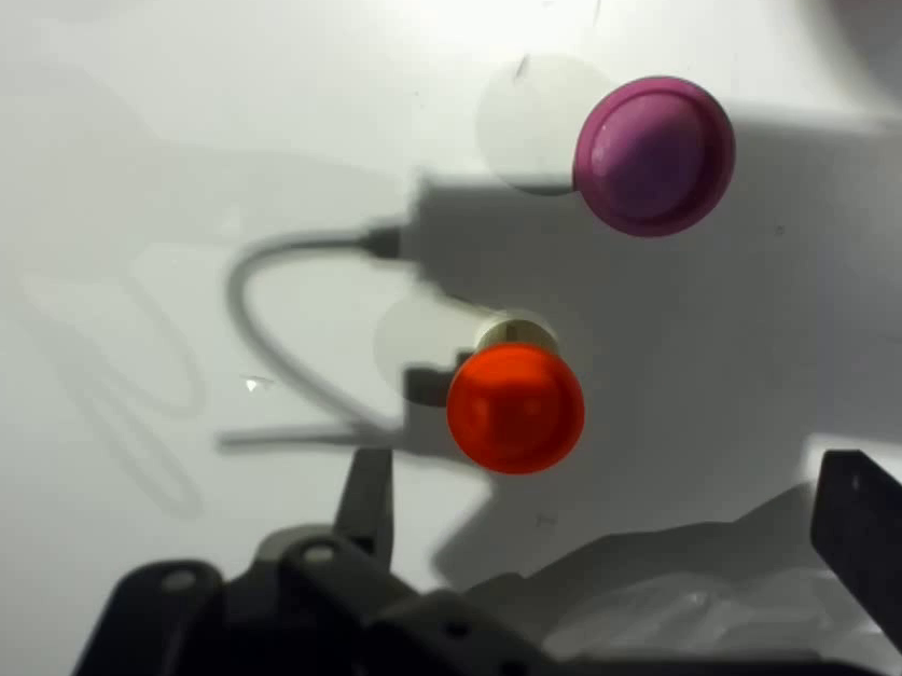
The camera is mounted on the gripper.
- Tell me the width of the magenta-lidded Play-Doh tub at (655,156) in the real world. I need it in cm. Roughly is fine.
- About 5 centimetres.
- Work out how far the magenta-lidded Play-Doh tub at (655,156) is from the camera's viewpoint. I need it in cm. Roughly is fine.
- The magenta-lidded Play-Doh tub at (655,156) sits about 26 centimetres away.
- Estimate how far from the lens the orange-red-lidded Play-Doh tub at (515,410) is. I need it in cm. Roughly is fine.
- I'd say 30 centimetres.
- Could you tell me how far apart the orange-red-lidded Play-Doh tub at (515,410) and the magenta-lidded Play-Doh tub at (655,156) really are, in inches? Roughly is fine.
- Close to 4 inches.
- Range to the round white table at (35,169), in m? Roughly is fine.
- Somewhere near 0.33 metres.
